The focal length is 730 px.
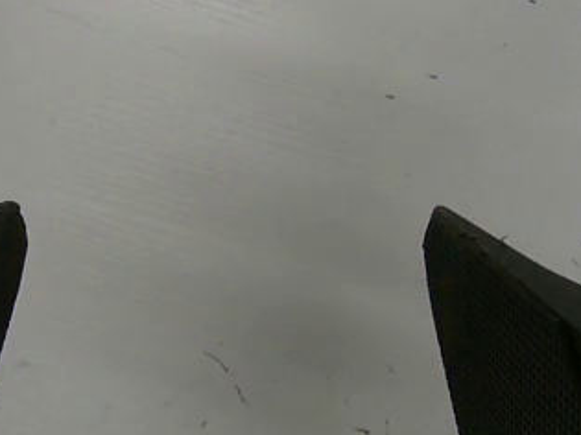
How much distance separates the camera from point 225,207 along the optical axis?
1.183ft

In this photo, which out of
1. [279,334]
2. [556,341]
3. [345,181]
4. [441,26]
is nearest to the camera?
[556,341]

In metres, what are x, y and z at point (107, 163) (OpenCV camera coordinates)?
(-0.091, -0.027, 0.356)

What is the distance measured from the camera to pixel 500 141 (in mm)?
349

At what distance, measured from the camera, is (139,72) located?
34.3 centimetres

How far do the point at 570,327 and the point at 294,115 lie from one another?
268 millimetres

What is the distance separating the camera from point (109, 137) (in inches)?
13.86

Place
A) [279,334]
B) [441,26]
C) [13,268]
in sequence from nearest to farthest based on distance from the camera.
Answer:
1. [13,268]
2. [441,26]
3. [279,334]

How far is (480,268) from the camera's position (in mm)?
115

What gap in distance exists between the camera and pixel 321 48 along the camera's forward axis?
33.8 centimetres

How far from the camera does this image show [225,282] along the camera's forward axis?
37.1cm

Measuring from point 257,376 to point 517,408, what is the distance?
0.293 m

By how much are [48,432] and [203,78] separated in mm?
211

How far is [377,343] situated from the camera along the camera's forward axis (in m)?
0.379

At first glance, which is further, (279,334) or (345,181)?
(279,334)

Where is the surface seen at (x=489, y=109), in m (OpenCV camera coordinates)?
(0.094, -0.052, 0.345)

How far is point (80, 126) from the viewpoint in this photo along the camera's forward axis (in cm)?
35.1

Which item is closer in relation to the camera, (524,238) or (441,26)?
(441,26)

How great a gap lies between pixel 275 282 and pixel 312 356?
0.044 m

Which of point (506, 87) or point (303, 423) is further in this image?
point (303, 423)

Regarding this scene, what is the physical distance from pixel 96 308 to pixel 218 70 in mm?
139

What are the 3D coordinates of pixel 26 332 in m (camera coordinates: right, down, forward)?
(-0.139, 0.060, 0.382)

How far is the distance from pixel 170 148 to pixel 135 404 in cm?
14.0
